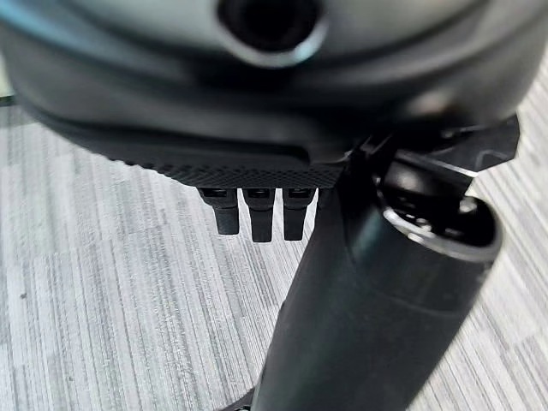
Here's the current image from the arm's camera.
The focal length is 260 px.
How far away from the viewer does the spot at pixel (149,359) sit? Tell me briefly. Depth: 23.5 inches.
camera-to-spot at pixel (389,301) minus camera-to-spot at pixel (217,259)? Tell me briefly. Estimated -24.6 inches.
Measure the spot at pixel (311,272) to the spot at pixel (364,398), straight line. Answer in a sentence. That's roughly 1.7 inches.
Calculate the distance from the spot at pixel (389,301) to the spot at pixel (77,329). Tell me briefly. Best guess: 31.4 inches.
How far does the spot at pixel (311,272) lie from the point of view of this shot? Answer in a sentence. The spot at pixel (311,272) sits about 3.2 inches away.
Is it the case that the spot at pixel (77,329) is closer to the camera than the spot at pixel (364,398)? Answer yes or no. No.
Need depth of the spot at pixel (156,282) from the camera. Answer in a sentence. The camera is 25.8 inches from the spot at pixel (156,282).
